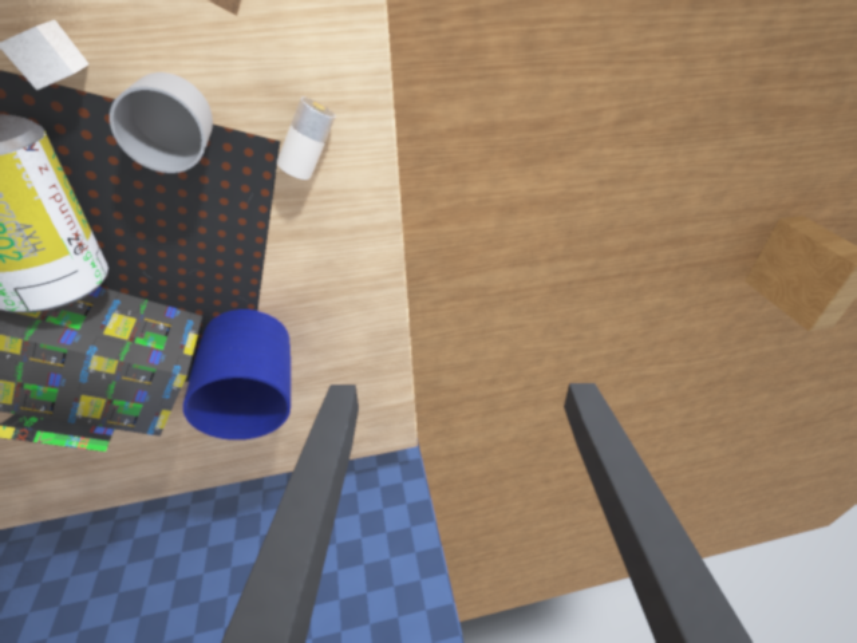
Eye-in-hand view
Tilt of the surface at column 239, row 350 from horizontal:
89 degrees
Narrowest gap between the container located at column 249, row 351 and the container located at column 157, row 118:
14.8 centimetres
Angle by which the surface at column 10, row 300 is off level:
10 degrees
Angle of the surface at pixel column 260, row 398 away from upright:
1 degree
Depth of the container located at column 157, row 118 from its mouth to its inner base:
3.4 centimetres
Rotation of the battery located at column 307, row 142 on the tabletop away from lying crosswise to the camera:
59 degrees
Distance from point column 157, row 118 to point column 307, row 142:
10.0 centimetres
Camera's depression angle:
47 degrees
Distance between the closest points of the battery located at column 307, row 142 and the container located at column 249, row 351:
15.0 centimetres
